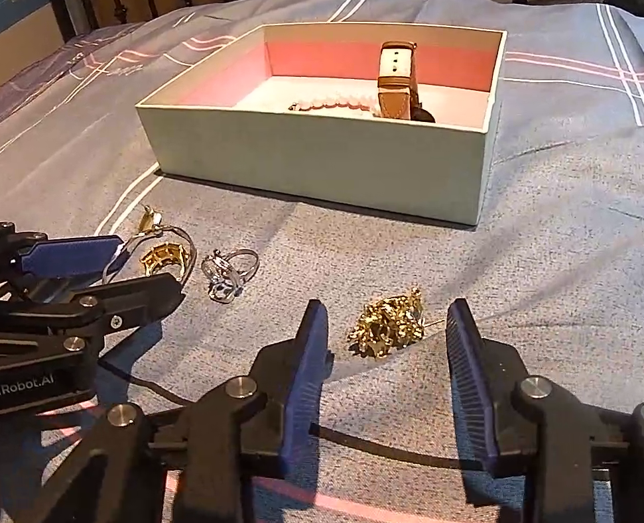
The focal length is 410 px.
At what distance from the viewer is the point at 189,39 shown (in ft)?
1.339

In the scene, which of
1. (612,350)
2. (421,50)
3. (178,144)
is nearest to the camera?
(612,350)

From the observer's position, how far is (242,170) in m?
0.210

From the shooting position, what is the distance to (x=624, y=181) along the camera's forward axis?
0.544ft

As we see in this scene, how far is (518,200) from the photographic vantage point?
0.571ft

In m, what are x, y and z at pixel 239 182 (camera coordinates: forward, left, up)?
(0.219, 0.046, 0.042)

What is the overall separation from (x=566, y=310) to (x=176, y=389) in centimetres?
14.3

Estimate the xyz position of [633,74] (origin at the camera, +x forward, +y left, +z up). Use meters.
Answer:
(0.238, -0.255, 0.149)

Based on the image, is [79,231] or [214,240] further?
[79,231]

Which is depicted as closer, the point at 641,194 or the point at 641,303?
the point at 641,303

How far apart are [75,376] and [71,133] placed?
32.4 centimetres

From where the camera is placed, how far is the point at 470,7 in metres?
0.366

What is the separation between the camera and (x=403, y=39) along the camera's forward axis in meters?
0.257

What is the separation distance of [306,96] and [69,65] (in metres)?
0.566

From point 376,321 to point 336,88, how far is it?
214mm

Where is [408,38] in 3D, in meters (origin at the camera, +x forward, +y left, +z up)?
(0.254, -0.058, 0.158)

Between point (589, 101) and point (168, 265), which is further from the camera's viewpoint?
point (589, 101)

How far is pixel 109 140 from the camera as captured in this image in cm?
29.1

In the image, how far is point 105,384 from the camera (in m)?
0.141

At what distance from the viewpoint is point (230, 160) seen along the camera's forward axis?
209 mm

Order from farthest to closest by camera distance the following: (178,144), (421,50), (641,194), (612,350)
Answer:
(421,50) → (178,144) → (641,194) → (612,350)

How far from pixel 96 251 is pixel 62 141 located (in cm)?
22.4

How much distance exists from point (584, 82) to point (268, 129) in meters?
0.243
